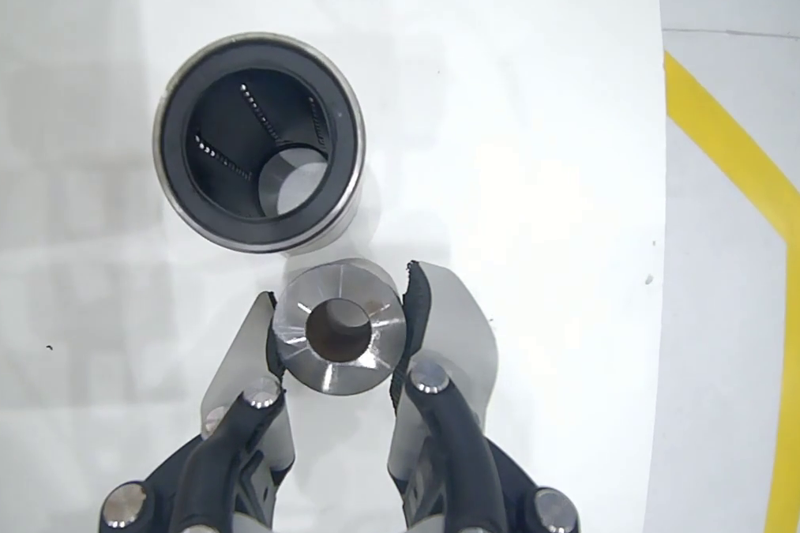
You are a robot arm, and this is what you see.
* **gripper opening for the larger black-lined bearing:** 2.0 in
* **the small steel sleeve aperture needed:** 1.4 in
* **farther object (the small steel sleeve | the desk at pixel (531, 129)):** The desk
* **measured distance the small steel sleeve at pixel (373, 342) to the desk:** 4.5 in
